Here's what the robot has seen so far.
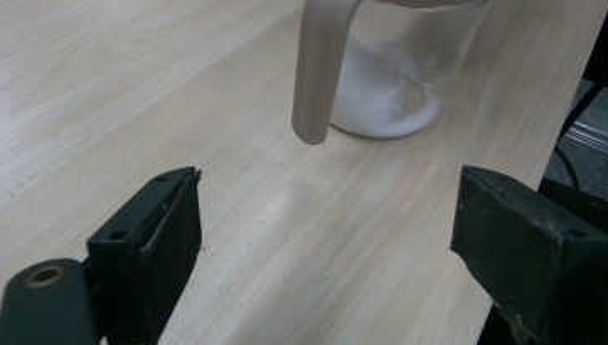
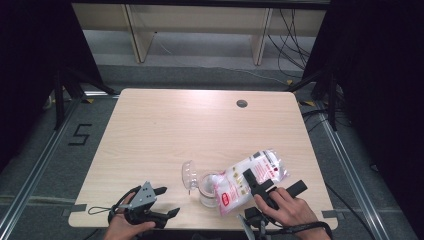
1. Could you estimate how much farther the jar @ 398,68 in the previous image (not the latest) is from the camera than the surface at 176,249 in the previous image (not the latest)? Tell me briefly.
Something like 0.088 m.
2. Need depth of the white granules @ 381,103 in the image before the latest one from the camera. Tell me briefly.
Roughly 0.193 m from the viewpoint.
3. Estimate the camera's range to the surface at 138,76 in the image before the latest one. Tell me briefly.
0.218 m.
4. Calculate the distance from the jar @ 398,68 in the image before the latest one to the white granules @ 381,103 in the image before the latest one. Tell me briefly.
Close to 0.026 m.
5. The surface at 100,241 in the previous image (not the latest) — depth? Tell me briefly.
Estimated at 0.064 m.
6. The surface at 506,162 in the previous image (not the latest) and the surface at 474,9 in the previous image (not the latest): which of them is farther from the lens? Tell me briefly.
The surface at 506,162 in the previous image (not the latest) is farther.
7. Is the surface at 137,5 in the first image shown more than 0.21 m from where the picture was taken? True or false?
True.
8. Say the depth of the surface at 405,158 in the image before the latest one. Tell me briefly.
0.193 m.
